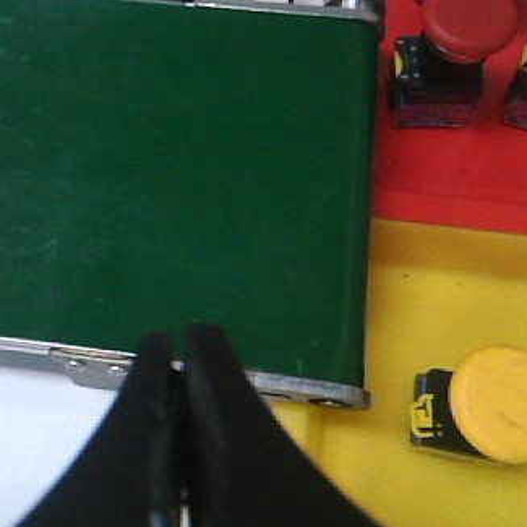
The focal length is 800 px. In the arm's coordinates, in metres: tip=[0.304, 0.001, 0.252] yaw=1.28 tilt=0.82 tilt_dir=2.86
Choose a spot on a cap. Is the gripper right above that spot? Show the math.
Cap: pixel (506, 393)
Going straight down, the gripper lands at: (203, 512)
Gap right in the picture ≈ 0.101 m
Gap up in the picture ≈ 0.029 m
Picture right, in the arm's axes = (cos(yaw), sin(yaw)) = (cos(1.28), sin(1.28)) = (0.287, 0.958)
Picture up, in the arm's axes = (-sin(yaw), cos(yaw)) = (-0.958, 0.287)
Move = gap right × picture right + gap up × picture up = 0.101 × (0.287, 0.958) + 0.029 × (-0.958, 0.287) = (0.001, 0.105) m
New position = tip + move = (0.304, 0.001) + (0.001, 0.105) = (0.305, 0.106) m
Length of the move = √(0.001² + 0.105²) = 0.105 m
Lined up (within 0.02 m)? 0.105 ≥ 0.02, so no
